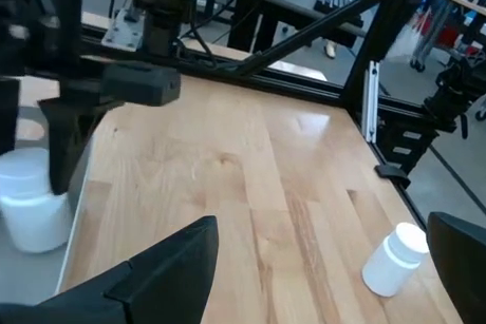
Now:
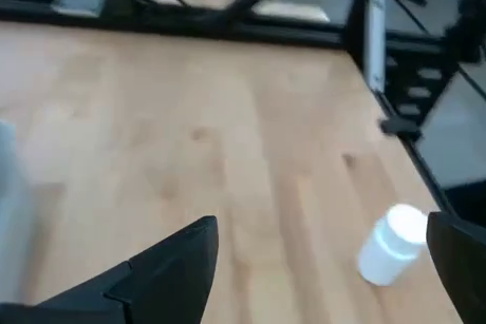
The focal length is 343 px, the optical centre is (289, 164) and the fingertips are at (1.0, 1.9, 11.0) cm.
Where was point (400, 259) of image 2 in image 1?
[406, 267]
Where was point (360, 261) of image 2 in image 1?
[365, 275]
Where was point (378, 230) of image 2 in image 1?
[386, 243]
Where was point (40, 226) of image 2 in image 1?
[89, 216]
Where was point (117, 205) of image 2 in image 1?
[156, 206]
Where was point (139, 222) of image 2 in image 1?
[175, 222]
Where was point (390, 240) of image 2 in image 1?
[397, 250]
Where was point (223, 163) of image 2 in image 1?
[245, 183]
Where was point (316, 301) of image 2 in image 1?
[330, 303]
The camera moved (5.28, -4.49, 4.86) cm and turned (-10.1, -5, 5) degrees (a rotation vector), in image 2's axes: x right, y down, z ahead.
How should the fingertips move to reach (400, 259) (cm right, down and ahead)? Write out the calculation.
Match in image 1: (406, 267)
Lens distortion: small
Without the rotation = (406, 267) rotated by (10.1, 5, -5) degrees = (442, 194)
Shift in y = 194 - 259 = -65 px
Pixels from centre = 194 - 164 = 30 px
Depth = (focal length * move down - pixels from centre * move ahead) / shift = (343 * (-4.49) - 30 * 4.86) / (-65) = (-1540.07 - 145.8) / (-65) = -1685.87 / (-65) = 25.9 cm
Right of the camera = (x - centre x) * depth / focal length = (400 - 289) * 25.9 / 343 = 8.4 cm
Down from the camera = (y - centre y) * depth / focal length = (259 - 164) * 25.9 / 343 = 7.2 cm
Offset = (right, down, depth) - fingertips = (8.4, 7.2, 25.9) - (1.0, 1.9, 11.0) = (7.4, 5.3, 14.9) cm
If I closed now, would that point be between the fingertips? no
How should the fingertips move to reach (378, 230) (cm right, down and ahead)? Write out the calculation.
Match in image 1: (386, 243)
Lens distortion: small
Without the rotation = (386, 243) rotated by (10.1, 5, -5) degrees = (421, 173)
Shift in y = 173 - 230 = -57 px
Pixels from centre = 173 - 164 = 9 px
Depth = (focal length * move down - pixels from centre * move ahead) / shift = (343 * (-4.49) - 9 * 4.86) / (-57) = (-1540.07 - 43.74) / (-57) = -1583.81 / (-57) = 27.8 cm
Right of the camera = (x - centre x) * depth / focal length = (378 - 289) * 27.8 / 343 = 7.2 cm
Down from the camera = (y - centre y) * depth / focal length = (230 - 164) * 27.8 / 343 = 5.3 cm
Offset = (right, down, depth) - fingertips = (7.2, 5.3, 27.8) - (1.0, 1.9, 11.0) = (6.2, 3.4, 16.8) cm
If I closed now, would that point be between the fingertips? no
